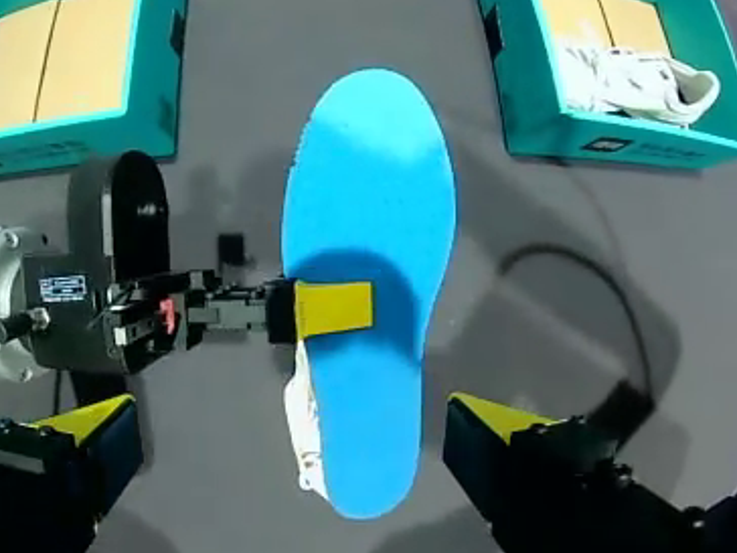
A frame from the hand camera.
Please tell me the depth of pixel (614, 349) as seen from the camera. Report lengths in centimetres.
Approximately 50.7cm.
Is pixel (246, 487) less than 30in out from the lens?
yep
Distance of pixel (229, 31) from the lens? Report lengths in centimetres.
About 45.4cm.
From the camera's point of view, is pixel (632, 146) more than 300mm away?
yep
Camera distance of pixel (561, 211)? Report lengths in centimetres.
The camera is 49.6cm from pixel (561, 211).
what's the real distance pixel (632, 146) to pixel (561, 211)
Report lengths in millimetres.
~125mm
